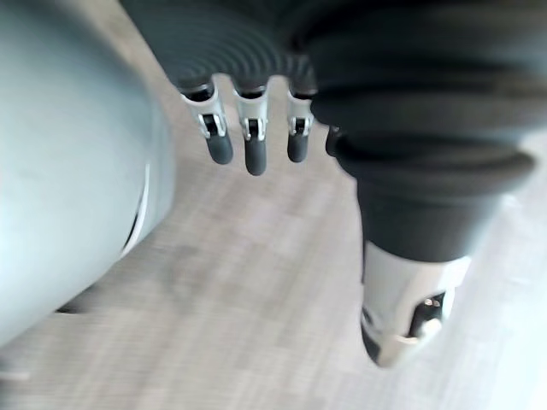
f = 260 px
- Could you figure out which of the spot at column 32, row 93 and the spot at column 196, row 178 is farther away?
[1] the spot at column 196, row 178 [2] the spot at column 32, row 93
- 1
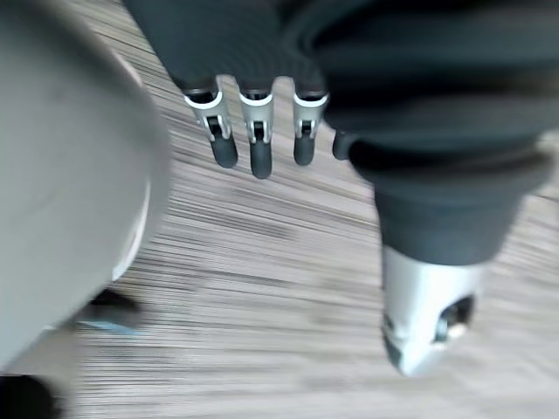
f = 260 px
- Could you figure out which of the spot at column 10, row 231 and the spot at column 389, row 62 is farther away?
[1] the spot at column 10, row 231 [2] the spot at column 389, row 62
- 1
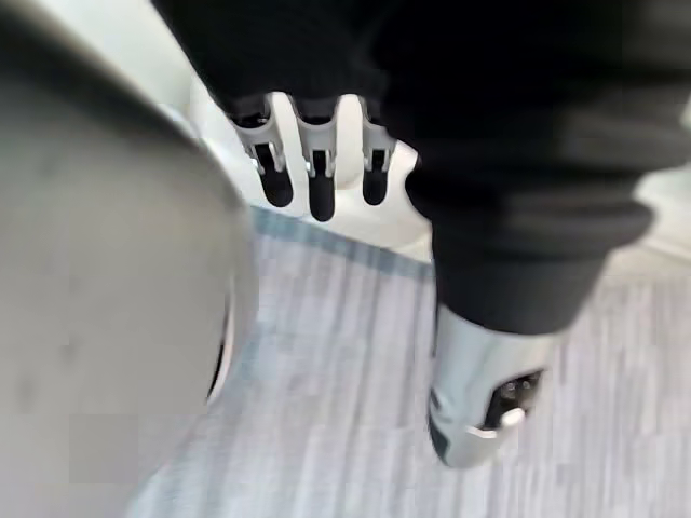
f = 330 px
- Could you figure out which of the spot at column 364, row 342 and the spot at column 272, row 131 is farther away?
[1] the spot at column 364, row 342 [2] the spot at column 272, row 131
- 1
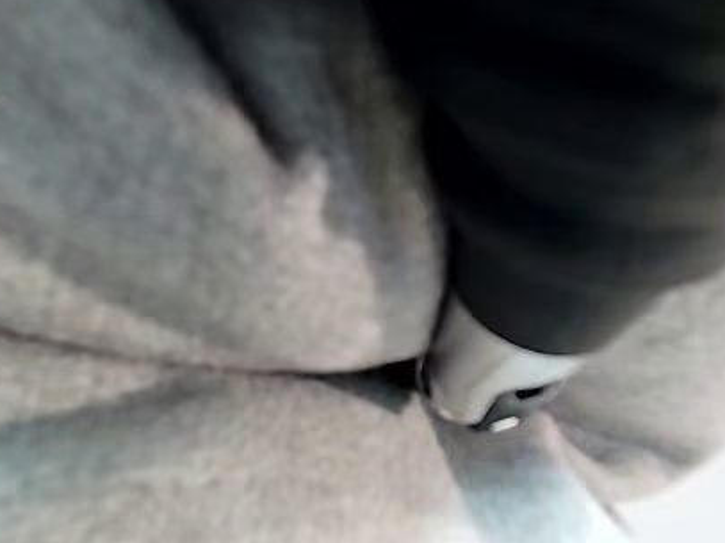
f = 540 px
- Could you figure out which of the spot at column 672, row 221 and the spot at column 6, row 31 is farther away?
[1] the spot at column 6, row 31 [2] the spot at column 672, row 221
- 1
